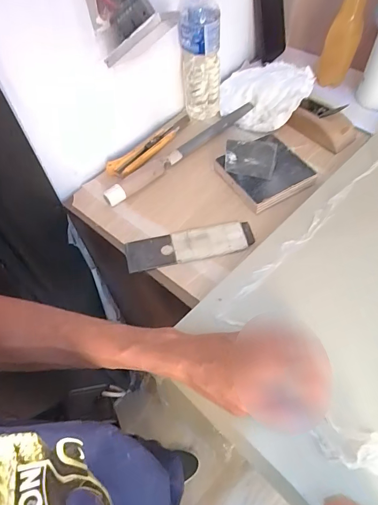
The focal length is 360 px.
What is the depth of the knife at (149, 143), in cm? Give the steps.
Edge pixels: (108, 174), (188, 119)
Actual size across the view ~ 17.4 cm
Apparent size = sqrt((188 - 108)**2 + (174 - 119)**2) = 97 px
Distance = focal length * actual size / apparent size = 360 * 17.4 / 97 = 64.6 cm
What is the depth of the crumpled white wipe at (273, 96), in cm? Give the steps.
Edge pixels: (220, 89), (313, 89)
Actual size across the view ~ 17.7 cm
Apparent size = 313 - 220 = 93 px
Distance = focal length * actual size / apparent size = 360 * 17.7 / 93 = 68.5 cm
